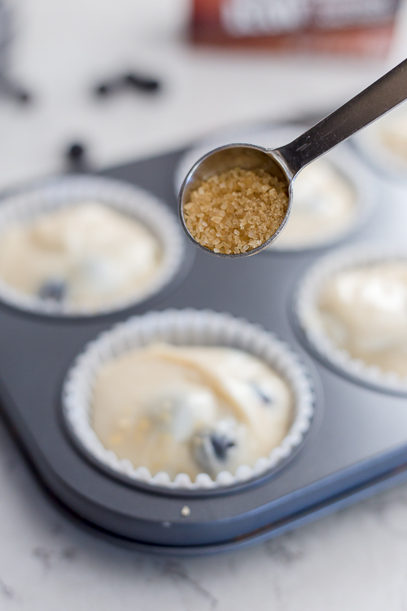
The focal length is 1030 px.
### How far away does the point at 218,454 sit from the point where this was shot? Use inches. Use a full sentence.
In this image, the depth of the point at 218,454 is roughly 10.7 inches.

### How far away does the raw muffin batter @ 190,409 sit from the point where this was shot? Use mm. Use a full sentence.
Measured from the camera, the raw muffin batter @ 190,409 is 280 millimetres away.

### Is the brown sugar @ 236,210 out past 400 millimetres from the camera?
No

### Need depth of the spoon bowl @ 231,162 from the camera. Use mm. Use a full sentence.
The spoon bowl @ 231,162 appears at a camera distance of 259 millimetres.

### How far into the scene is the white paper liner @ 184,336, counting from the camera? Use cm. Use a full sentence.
The estimated depth of the white paper liner @ 184,336 from the camera is 31.2 centimetres.

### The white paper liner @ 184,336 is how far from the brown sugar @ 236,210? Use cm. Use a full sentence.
The direct distance between the brown sugar @ 236,210 and the white paper liner @ 184,336 works out to 6.6 centimetres.

